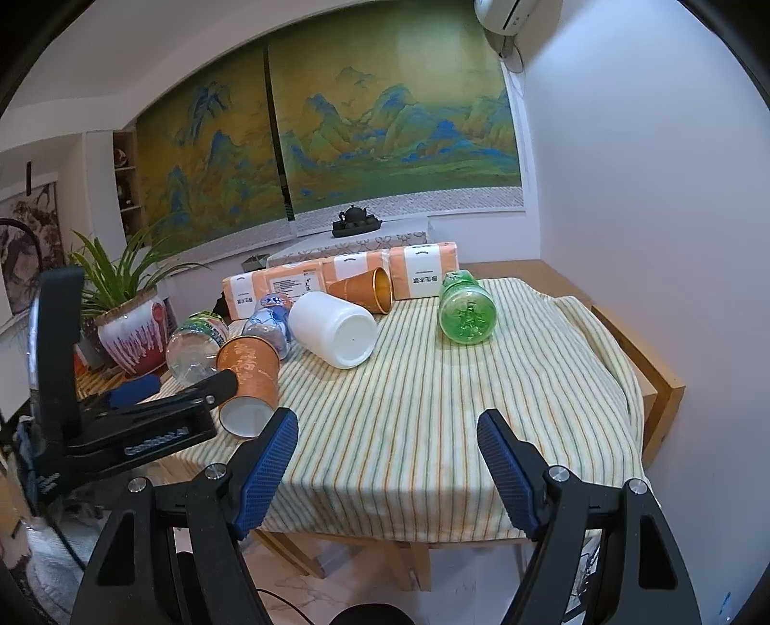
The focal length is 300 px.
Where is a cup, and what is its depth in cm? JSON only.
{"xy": [250, 356], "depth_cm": 26.0}
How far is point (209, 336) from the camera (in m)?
0.312
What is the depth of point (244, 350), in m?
0.265
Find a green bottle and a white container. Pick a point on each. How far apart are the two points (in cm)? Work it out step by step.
Green bottle: at (466, 306), depth ≈ 31.7 cm
White container: at (330, 326), depth ≈ 29.6 cm
Offset across the image ≈ 14.6 cm
Depth offset = 31.7 − 29.6 = 2.1 cm
Total distance = √(offset across the image² + depth offset²) = √(14.6² + 2.1²) = 14.8 cm
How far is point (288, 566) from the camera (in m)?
0.630
